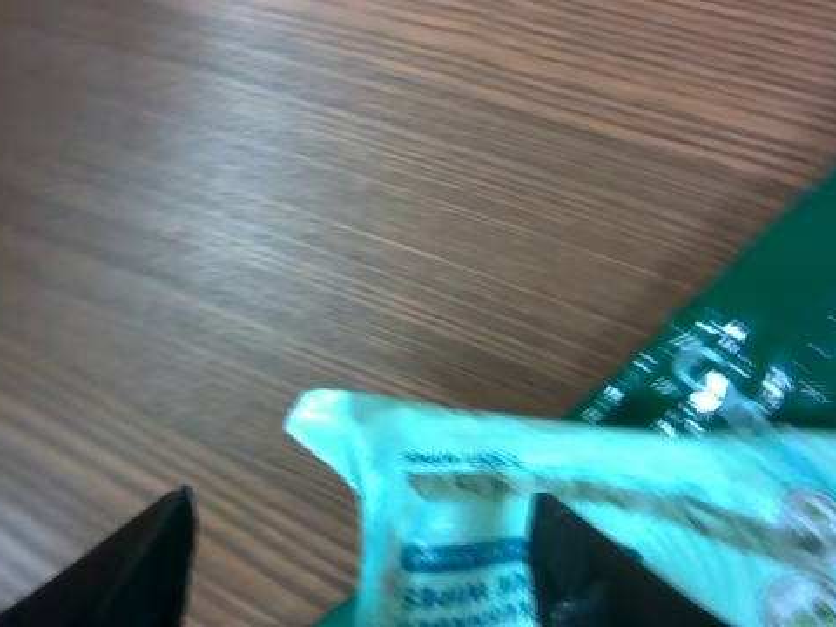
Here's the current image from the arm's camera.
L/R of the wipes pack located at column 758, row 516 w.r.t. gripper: right
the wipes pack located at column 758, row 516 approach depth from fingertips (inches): 0.5
